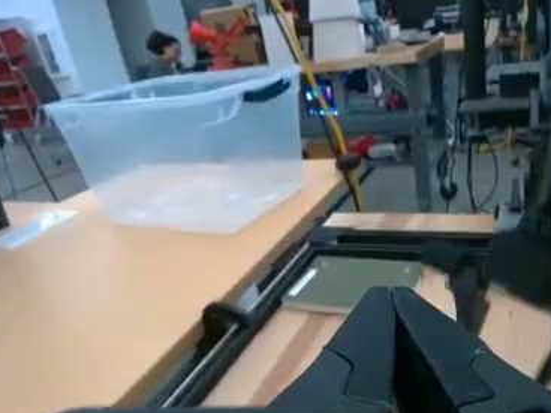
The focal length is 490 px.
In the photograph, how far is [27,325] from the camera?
2.467 ft

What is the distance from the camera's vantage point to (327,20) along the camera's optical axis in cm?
238.9

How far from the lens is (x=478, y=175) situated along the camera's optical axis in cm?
253.6

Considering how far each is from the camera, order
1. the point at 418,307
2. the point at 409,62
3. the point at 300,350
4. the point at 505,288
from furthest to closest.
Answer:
the point at 409,62
the point at 300,350
the point at 505,288
the point at 418,307

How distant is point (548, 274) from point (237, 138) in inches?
24.70

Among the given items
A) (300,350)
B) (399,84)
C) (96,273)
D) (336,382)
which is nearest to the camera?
(336,382)

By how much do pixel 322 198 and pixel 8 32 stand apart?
589.2cm

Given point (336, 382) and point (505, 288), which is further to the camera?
point (505, 288)

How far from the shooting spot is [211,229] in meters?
0.936

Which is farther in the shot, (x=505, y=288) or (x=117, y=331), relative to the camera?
(x=117, y=331)

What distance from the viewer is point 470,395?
56 mm

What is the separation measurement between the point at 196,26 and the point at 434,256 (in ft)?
8.361

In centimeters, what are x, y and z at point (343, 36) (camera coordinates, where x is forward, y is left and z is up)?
(241.1, -34.3, 84.0)

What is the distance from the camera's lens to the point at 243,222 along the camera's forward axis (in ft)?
3.044

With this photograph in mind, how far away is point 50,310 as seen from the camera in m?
0.783

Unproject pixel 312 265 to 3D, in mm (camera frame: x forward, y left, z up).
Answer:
(749, -58, -92)

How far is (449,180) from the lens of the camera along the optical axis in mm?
2635

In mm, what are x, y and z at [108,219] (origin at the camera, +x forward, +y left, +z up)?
(1098, 348, -29)

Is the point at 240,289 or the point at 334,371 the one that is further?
the point at 240,289

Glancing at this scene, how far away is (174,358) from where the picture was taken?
0.619m

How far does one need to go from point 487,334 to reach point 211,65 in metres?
2.422

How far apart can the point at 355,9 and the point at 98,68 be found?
4656 millimetres

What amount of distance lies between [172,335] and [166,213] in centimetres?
38.2
